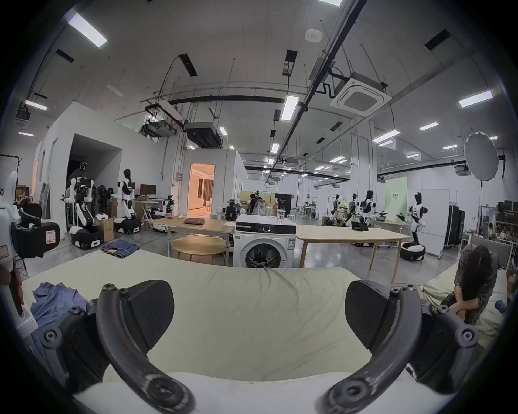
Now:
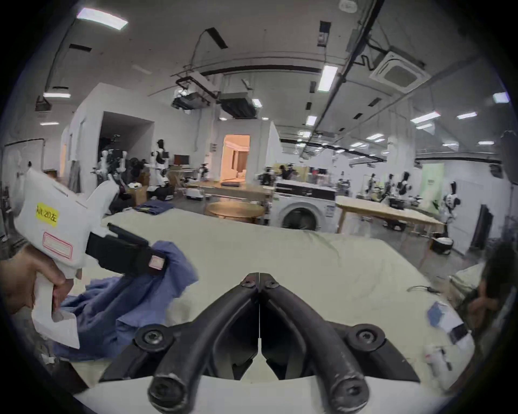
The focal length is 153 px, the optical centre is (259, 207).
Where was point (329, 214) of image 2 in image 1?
[290, 247]
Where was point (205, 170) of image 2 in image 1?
[170, 202]
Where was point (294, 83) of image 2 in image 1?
[259, 112]
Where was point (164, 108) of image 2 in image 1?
[132, 135]
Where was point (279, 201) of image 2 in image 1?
[241, 239]
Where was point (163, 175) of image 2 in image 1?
[129, 206]
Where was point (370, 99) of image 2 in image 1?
[331, 124]
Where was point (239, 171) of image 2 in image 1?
[206, 199]
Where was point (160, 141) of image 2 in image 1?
[127, 171]
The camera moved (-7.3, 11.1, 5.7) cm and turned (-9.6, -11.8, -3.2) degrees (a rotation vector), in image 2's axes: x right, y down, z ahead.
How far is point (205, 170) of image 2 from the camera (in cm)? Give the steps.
In image 1: (170, 202)
Lens distortion: too large to triangulate
Depth ≈ 374.8 cm
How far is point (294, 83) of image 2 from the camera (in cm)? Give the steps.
In image 1: (259, 112)
Lens distortion: too large to triangulate
Depth ≈ 529.3 cm
